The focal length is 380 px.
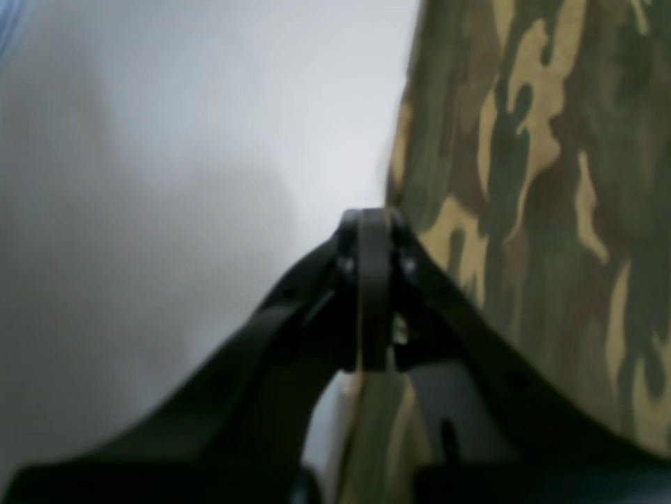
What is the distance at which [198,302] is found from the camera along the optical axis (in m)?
0.179

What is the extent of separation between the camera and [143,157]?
7.91 inches

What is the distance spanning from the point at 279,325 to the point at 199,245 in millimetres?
120

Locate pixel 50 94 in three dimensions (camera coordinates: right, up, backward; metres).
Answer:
(-0.161, 0.089, -0.230)

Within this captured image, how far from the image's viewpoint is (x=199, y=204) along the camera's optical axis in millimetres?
187

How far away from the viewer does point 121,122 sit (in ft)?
0.686

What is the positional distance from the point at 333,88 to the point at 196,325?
12.4cm

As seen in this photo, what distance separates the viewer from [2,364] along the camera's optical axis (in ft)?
0.686

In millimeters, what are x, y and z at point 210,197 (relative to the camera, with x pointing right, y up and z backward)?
(-58, 26, -186)

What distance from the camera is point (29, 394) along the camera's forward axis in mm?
200

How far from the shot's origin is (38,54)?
9.39 inches

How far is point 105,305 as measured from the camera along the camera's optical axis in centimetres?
19.4

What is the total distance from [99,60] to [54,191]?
0.076 m

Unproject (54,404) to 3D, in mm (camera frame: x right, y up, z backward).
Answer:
(-135, -74, -195)

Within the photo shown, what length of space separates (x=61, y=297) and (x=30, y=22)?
0.173m

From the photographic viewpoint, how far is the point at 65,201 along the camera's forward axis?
0.698ft

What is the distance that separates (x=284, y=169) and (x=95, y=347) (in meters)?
0.125

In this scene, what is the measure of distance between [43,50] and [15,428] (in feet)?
0.687
